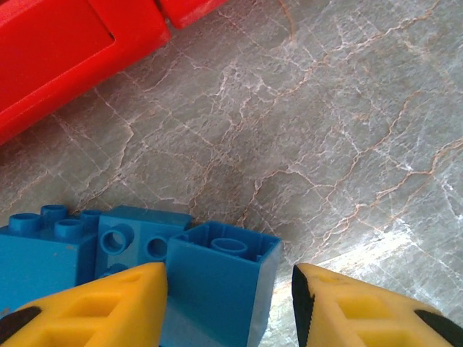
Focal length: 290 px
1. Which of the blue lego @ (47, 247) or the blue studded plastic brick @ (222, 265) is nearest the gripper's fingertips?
The blue studded plastic brick.
